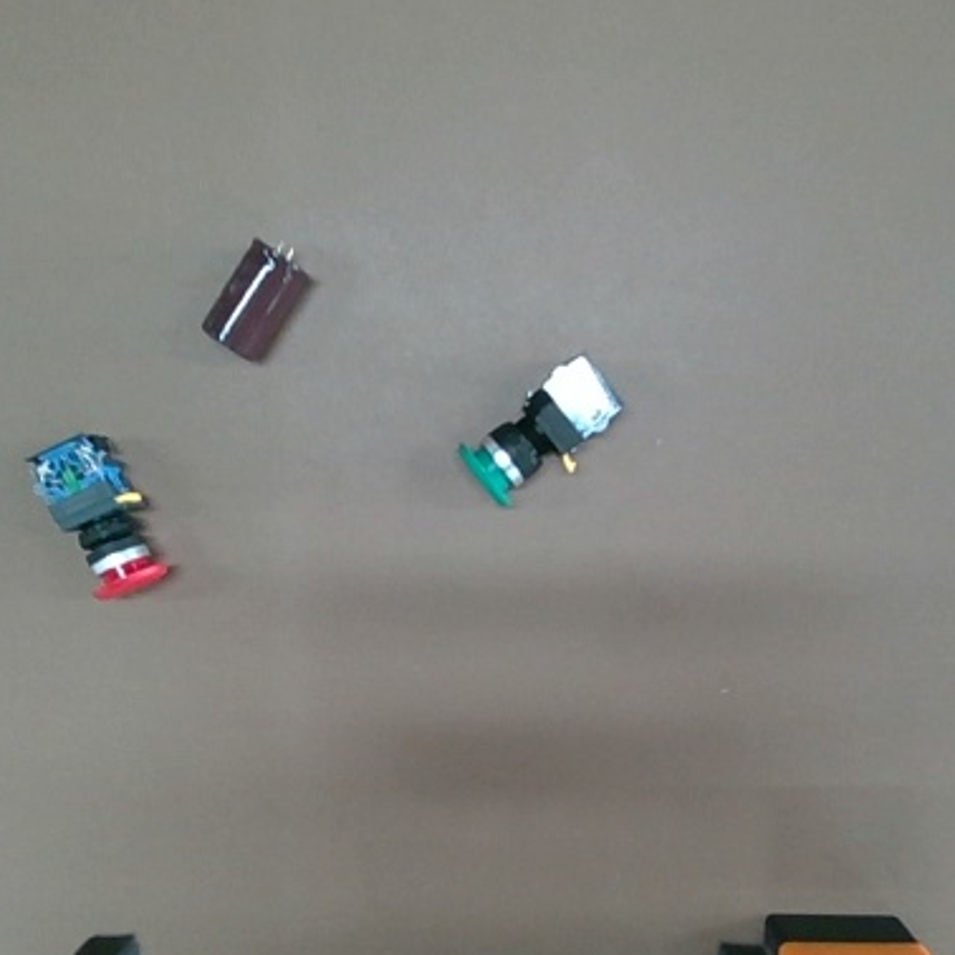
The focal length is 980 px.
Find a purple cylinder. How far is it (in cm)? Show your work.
Position in the image: (269, 286)
Edge pixels: (228, 348), (288, 252)
Span in the image = √((288 − 228)² + (348 − 252)²) = 113 px
Real span ≈ 5.4 cm
Distance = focal length × real span / span in the image = 980 × 5.4 / 113 = 46.8 cm
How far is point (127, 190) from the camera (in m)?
0.48
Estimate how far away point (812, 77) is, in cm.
46.3
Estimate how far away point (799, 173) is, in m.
0.47
